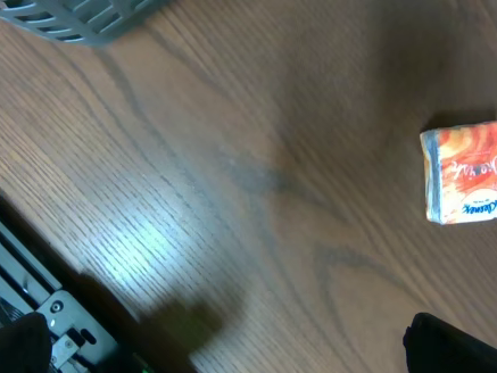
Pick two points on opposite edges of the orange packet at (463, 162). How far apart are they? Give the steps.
Real size ≈ 7.1 cm
Opposite edges: (460, 126), (469, 221)
Size in the image = √((469 - 460)² + (221 - 126)²) = 95 px
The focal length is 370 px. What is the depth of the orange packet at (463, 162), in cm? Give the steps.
Distance from the camera = focal length × real size / size in the image = 370 × 7.1 / 95 = 27.7 cm
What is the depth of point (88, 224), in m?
0.321
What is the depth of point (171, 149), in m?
0.313
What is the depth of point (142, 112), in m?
0.311
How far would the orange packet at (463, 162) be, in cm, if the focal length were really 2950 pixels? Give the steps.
Distance from the camera = focal length × real size / size in the image = 2950 × 7.1 / 95 = 220.5 cm
